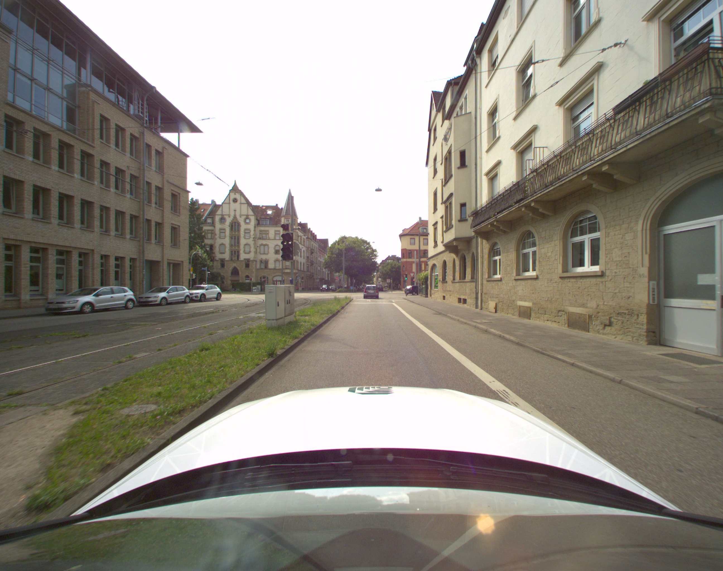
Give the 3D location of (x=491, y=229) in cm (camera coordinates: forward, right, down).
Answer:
(1473, 681, -292)

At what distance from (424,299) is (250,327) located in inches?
838

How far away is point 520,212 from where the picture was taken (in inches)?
446

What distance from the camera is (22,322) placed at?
10957 mm

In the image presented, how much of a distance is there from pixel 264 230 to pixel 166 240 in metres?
41.1

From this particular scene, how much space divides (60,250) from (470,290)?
2666cm

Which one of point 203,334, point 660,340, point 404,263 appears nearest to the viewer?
point 660,340

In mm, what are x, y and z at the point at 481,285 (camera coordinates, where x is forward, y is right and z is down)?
(16074, 6829, 110)

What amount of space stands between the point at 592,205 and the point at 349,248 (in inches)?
2298

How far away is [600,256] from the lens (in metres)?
7.75

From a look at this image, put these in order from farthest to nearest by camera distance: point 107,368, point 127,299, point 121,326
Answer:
point 127,299, point 121,326, point 107,368

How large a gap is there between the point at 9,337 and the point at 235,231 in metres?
61.1

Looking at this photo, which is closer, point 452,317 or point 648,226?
point 648,226

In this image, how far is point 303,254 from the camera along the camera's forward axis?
7495 centimetres

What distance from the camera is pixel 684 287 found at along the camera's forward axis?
590 centimetres

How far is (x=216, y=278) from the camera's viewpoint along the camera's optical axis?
62.3m

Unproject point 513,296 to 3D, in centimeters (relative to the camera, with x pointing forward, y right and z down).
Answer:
(1243, 678, 58)

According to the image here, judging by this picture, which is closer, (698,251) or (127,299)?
(698,251)

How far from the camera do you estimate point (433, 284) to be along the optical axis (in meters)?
30.4

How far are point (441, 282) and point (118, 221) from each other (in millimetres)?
27322

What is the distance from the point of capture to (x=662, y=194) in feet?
20.1

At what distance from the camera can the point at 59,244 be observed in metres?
16.8

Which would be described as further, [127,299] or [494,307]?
[127,299]
